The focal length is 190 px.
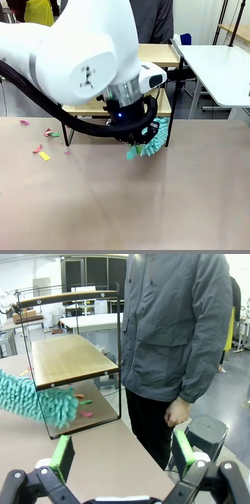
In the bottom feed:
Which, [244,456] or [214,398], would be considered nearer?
[244,456]

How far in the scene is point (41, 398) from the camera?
419 millimetres

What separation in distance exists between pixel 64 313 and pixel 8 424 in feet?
16.75

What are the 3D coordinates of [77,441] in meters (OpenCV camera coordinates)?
(-0.119, 0.160, 0.448)

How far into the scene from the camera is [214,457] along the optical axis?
40.51 inches

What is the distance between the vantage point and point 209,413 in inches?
70.42

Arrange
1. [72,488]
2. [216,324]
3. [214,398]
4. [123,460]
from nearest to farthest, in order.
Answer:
[72,488] → [123,460] → [216,324] → [214,398]

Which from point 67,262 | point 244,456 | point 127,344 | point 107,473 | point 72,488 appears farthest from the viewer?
point 67,262

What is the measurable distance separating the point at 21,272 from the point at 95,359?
20.315 feet

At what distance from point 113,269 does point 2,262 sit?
428.2cm

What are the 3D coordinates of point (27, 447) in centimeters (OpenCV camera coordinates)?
(-24.9, 17.5, 41.6)

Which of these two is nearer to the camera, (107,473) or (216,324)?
(107,473)

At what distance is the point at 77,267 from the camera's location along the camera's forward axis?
582.9 cm

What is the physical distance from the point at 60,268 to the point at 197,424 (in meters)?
6.42

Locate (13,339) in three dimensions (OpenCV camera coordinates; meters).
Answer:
(-1.562, -0.566, 2.273)

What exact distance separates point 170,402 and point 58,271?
6.47 m

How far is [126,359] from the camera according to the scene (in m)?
0.74

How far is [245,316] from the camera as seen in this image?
3612 mm

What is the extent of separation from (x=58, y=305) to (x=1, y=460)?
6079mm

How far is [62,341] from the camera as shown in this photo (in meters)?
0.68

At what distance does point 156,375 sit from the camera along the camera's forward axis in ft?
2.00

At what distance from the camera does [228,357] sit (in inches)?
127.53

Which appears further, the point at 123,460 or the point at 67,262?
the point at 67,262
